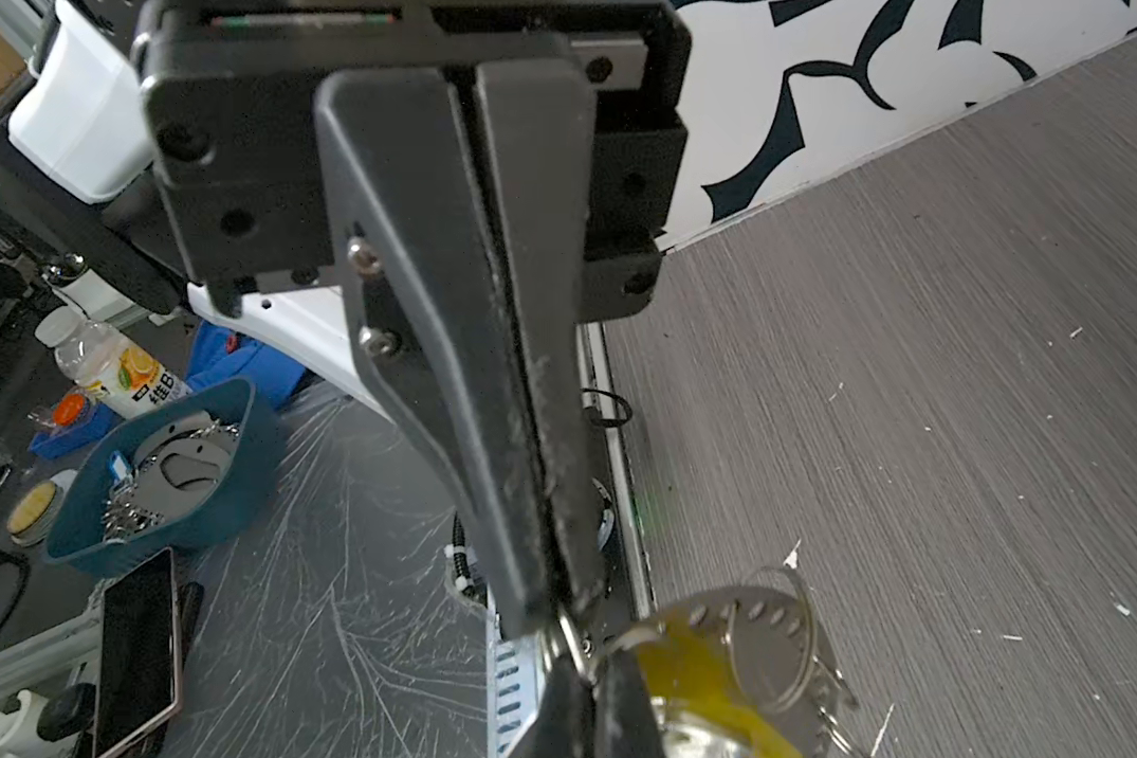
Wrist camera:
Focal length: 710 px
Input: Which side edge of the image, left or right, would the phone reach first if pushed sideways along the shortest route out?
A) left
B) right
Output: A) left
Input: If the image were mistakenly rotated a full 360 degrees, which side of centre would the phone land on, right or left?
A) left
B) right
Output: A) left
